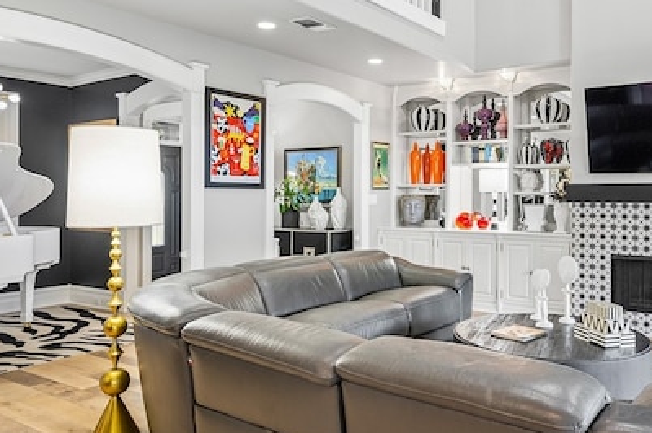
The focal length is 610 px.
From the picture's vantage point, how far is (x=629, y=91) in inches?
197

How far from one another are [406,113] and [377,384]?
5.88 metres

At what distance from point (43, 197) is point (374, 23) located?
2979 mm

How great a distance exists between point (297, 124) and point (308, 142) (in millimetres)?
315

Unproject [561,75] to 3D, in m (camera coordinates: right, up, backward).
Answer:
(2.39, 1.43, -5.91)

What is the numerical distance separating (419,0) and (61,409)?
406cm

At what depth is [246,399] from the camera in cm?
228

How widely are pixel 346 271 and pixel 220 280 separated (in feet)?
3.73

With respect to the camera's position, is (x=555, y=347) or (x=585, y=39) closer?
(x=555, y=347)

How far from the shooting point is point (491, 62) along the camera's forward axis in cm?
605

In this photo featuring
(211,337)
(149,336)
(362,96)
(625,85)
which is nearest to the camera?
(211,337)

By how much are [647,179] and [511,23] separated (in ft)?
6.78

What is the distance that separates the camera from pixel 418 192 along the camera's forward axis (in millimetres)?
7279

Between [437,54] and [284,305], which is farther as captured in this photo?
[437,54]

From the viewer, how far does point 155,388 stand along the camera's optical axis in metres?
2.79

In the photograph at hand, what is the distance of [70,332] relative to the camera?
5722 millimetres

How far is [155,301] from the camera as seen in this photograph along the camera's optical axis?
2.75 m

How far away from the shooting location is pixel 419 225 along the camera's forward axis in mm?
7180

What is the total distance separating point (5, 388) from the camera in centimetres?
420

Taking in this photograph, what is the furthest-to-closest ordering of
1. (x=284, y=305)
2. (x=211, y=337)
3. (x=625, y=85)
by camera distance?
(x=625, y=85) > (x=284, y=305) > (x=211, y=337)

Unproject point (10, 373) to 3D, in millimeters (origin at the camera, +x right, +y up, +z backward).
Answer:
(-2097, -1044, -4524)

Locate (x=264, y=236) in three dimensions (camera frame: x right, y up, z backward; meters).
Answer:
(-0.54, -0.18, -5.70)

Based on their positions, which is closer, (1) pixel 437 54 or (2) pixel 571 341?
(2) pixel 571 341
